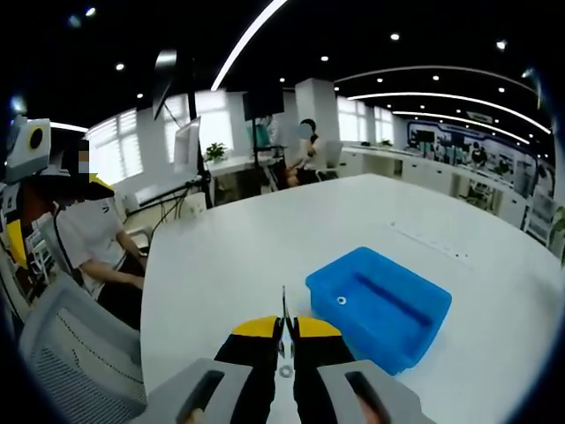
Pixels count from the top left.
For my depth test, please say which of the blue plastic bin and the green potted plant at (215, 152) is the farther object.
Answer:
green potted plant
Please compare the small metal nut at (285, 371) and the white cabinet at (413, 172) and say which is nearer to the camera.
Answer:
small metal nut
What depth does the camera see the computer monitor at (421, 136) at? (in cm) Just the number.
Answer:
361.7
